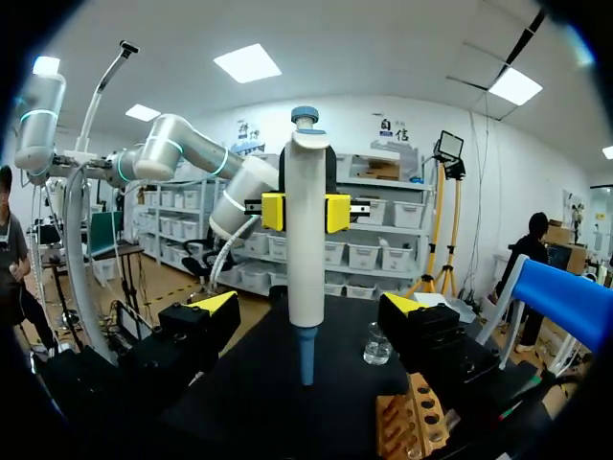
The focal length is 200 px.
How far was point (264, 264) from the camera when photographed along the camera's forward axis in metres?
2.351

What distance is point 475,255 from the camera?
189.9 cm

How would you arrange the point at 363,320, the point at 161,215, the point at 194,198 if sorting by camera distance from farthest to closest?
the point at 161,215 > the point at 194,198 > the point at 363,320

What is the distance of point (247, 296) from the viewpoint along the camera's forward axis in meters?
2.170

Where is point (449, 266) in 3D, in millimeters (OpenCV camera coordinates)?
(1374, 427, 1621)

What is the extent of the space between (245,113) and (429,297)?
317.4 cm

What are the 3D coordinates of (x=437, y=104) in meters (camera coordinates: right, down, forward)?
(1.679, -1.572, 1.944)

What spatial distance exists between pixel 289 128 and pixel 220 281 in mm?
2154

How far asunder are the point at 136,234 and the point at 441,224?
516.8 cm

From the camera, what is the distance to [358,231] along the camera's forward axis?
86.02 inches

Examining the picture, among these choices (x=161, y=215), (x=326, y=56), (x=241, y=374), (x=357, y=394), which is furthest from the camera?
(x=161, y=215)

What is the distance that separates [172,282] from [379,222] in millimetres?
2611

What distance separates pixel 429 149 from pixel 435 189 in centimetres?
79.2

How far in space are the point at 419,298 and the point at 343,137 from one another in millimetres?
2187

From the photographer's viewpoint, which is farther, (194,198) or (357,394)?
(194,198)

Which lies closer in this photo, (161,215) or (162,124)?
(162,124)

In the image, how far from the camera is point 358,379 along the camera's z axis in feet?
0.967

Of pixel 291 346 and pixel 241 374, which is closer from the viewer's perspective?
pixel 241 374

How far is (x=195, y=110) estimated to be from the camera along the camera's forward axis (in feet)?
8.826

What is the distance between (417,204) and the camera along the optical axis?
1.632m

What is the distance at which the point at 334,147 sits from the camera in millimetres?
2336

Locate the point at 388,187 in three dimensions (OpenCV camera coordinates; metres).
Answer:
(0.861, -0.402, 2.099)

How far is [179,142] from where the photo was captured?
0.436m
